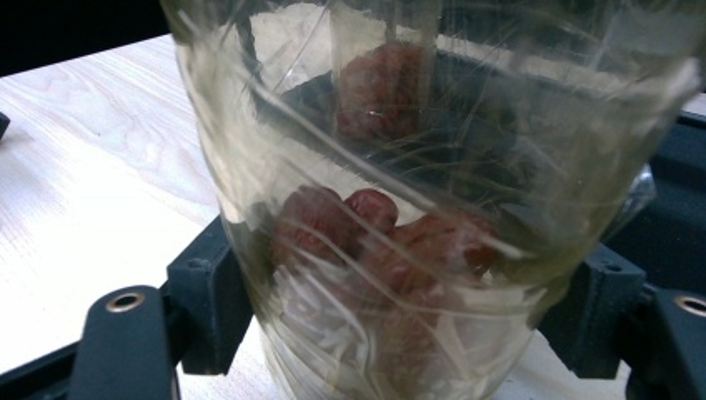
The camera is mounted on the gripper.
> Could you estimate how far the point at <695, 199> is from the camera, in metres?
0.198
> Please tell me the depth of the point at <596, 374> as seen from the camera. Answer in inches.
2.8
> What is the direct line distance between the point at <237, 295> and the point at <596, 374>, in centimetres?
7.5
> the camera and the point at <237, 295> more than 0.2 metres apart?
no
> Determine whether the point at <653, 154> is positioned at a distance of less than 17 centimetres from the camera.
no
